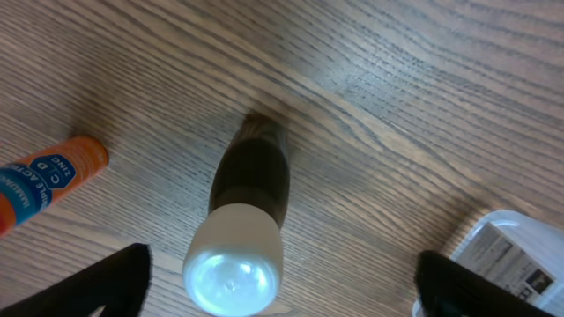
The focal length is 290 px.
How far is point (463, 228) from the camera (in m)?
0.203
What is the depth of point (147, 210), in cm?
19.9
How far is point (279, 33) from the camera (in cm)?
16.0
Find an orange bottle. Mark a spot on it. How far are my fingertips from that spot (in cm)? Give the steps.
Where the fingertips would meet: pixel (280, 260), depth ≈ 9.5 cm
Orange bottle: pixel (44, 175), depth ≈ 14.1 cm
Ahead = object depth − fingertip depth = 14.1 − 9.5 = 4.6 cm
Right of the fingertips ≈ -11.8 cm
Down from the fingertips ≈ -2.6 cm
Straight-line distance = √(ahead² + right² + down²) = √(4.6² + (-11.8)² + (-2.6)²) = 12.9 cm
